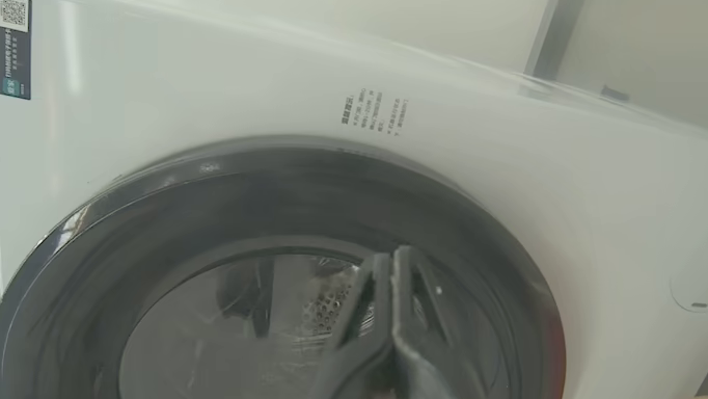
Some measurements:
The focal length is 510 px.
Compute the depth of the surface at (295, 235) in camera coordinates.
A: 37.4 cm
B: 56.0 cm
A
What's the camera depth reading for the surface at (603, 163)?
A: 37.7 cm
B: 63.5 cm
A
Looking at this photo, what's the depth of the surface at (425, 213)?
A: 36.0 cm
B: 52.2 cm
A
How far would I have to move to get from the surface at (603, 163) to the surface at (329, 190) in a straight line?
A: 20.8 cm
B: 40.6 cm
A
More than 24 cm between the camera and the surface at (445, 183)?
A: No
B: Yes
B
